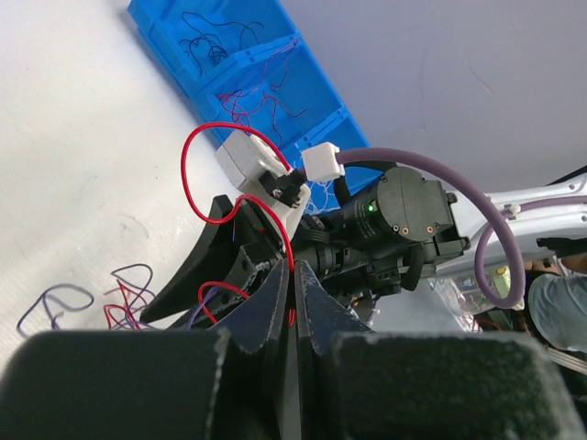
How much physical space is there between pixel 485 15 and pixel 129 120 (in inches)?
23.87

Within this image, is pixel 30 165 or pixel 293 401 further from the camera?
pixel 293 401

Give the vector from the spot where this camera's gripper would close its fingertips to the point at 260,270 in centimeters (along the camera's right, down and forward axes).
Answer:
(-2.1, 1.2, 8.6)

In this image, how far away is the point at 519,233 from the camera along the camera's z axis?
353 mm

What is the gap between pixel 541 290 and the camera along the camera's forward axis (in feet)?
5.586

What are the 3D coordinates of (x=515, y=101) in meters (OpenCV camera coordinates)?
(0.408, -0.232, 0.663)

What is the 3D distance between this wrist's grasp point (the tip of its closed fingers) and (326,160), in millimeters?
85

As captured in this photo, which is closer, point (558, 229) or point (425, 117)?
point (558, 229)

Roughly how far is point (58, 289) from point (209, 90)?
1.073 ft

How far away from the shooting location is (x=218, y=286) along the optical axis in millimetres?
259

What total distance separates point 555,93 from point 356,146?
0.358 meters

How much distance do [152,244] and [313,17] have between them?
0.573 metres

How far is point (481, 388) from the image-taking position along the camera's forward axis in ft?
0.099

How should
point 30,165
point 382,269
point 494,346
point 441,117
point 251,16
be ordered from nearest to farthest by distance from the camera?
point 494,346
point 382,269
point 30,165
point 251,16
point 441,117

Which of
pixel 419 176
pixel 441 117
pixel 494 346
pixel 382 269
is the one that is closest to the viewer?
pixel 494 346

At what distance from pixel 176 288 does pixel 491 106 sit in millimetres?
679

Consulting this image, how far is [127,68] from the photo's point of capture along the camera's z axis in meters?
0.508

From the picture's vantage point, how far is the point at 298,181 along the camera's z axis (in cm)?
22.4

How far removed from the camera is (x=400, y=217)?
0.240m

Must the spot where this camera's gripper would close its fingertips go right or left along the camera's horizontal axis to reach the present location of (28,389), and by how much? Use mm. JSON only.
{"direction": "left", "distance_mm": 21}

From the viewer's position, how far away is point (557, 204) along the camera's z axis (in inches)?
14.17

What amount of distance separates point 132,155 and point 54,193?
11.0 cm

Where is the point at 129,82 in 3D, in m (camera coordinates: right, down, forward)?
(-0.235, -0.203, 0.504)

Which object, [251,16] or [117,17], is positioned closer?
[117,17]

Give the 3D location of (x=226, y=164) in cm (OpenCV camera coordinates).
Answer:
(-4.4, -3.8, 22.5)

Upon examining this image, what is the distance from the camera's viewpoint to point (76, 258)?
0.392 meters

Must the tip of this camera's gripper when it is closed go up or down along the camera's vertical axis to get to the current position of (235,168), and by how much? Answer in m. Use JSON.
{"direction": "up", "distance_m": 0.052}
